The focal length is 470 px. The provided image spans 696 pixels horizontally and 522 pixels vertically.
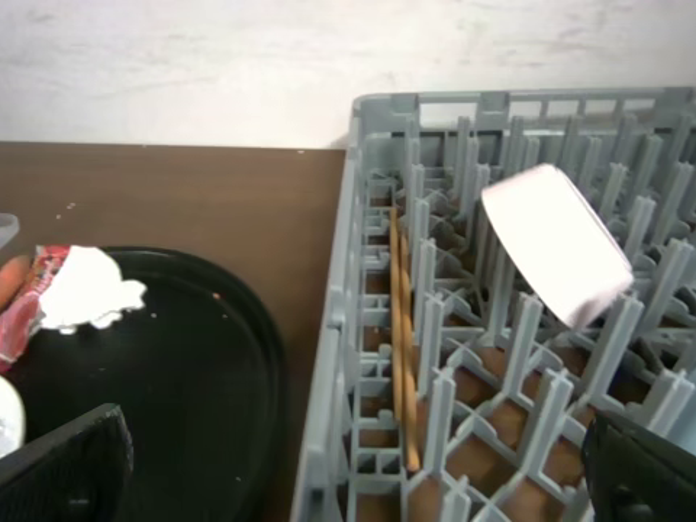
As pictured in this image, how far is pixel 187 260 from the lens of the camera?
0.42 m

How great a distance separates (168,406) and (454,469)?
0.632 ft

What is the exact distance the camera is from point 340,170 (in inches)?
23.69

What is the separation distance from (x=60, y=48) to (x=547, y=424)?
72.3cm

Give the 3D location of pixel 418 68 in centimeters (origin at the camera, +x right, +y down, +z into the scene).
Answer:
(8.6, -23.4, 57.1)

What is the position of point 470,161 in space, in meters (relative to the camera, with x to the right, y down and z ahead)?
(0.121, -0.098, 0.465)

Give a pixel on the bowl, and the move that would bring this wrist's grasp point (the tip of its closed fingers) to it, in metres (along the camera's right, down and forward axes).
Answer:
(557, 242), offset (0.128, -0.046, 0.192)

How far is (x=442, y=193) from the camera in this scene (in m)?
0.51

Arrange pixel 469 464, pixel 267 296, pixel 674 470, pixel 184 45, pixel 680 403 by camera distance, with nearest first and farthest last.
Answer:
pixel 674 470, pixel 680 403, pixel 469 464, pixel 267 296, pixel 184 45

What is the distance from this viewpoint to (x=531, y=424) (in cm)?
25.6

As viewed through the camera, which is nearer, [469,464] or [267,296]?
[469,464]

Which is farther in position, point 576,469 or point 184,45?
point 184,45

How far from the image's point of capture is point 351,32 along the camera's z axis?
55.8 cm

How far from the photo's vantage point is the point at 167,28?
588mm

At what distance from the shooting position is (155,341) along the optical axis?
37.2cm

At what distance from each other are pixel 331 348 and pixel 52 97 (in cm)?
66.9

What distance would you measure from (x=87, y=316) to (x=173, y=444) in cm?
14.0

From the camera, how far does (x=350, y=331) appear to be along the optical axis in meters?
0.28
